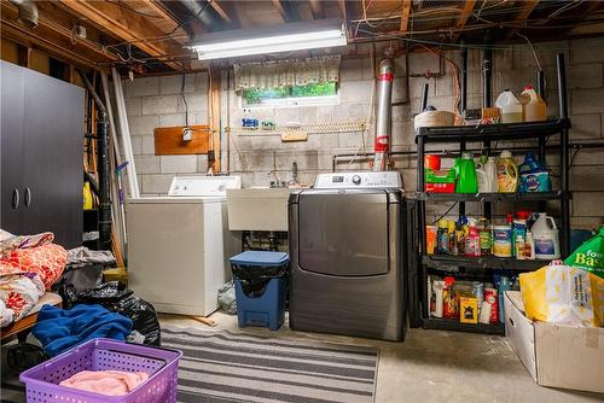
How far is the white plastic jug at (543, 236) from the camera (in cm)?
225.8
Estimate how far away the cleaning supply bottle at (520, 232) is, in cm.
229.7
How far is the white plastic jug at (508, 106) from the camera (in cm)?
235.4
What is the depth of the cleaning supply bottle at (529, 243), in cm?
226.4
